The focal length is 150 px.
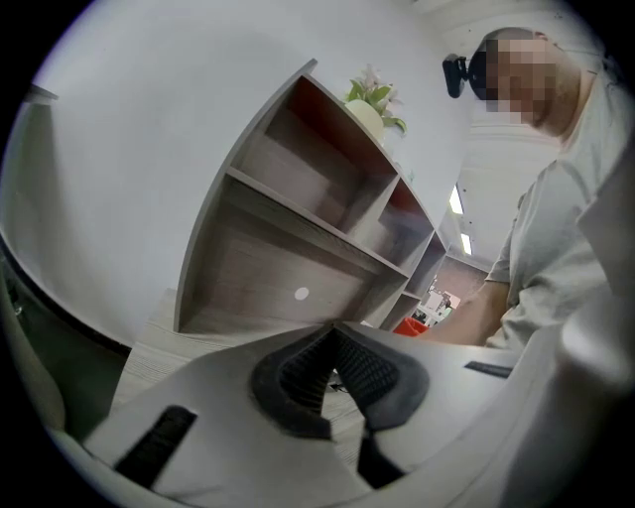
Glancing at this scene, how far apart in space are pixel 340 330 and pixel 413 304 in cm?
74.3

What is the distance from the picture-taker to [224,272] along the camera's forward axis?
331 millimetres

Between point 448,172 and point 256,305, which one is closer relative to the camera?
point 256,305

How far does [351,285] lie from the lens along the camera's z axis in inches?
22.67

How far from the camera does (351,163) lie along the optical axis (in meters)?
0.396

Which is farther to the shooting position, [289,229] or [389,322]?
[389,322]

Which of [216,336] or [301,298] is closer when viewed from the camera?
[216,336]

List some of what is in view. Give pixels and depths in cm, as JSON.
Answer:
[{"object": "container", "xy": [407, 324], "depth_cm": 46.3}, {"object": "planter", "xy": [367, 115], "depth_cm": 28.5}]

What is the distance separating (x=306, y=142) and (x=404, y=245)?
1.667 ft

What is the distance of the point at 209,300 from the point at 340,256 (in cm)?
41.1

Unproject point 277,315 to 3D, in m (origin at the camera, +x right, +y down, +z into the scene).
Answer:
(-0.152, 0.208, 0.451)

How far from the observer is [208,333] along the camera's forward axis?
265 millimetres

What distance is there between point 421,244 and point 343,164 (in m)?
0.405

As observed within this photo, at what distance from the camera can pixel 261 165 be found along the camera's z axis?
29.9cm

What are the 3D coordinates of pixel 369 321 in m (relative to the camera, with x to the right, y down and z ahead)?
(0.185, 0.290, 0.563)

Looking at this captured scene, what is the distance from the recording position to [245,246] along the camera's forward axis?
0.340 m

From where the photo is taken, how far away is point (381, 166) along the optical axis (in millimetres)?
348

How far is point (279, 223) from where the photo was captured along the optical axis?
365 millimetres
